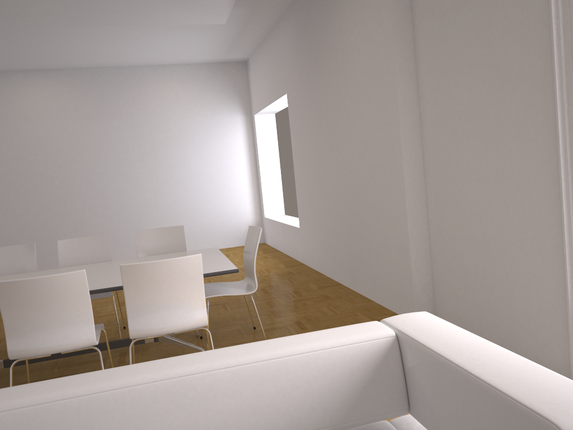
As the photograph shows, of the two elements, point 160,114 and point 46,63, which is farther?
point 160,114

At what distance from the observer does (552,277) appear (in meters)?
2.87

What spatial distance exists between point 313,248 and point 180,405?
535 centimetres

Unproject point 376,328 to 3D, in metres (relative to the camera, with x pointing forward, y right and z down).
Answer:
(1.56, 0.29, 0.39)

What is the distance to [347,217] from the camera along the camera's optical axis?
5345 mm

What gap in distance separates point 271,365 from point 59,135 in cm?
840

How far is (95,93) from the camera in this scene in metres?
8.78

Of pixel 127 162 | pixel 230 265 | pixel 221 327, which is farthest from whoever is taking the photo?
pixel 127 162

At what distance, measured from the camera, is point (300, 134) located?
6.64m

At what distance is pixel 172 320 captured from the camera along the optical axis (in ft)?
9.88

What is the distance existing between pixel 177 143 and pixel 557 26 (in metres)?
7.42

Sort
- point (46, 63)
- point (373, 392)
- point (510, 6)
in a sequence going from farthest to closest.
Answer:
point (46, 63), point (510, 6), point (373, 392)

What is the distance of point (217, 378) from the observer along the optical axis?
54.5 inches

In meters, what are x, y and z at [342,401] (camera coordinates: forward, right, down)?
(1.45, 0.16, 0.58)

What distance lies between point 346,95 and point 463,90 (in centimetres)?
168

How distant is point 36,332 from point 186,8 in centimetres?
414

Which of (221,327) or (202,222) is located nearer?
(221,327)

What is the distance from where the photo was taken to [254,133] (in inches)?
374

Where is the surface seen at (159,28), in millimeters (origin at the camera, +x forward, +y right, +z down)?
(6918, -1775, -2450)

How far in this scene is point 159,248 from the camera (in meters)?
4.87

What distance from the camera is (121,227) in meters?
8.99

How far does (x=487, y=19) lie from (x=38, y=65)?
750 centimetres

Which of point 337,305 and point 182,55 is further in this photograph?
point 182,55
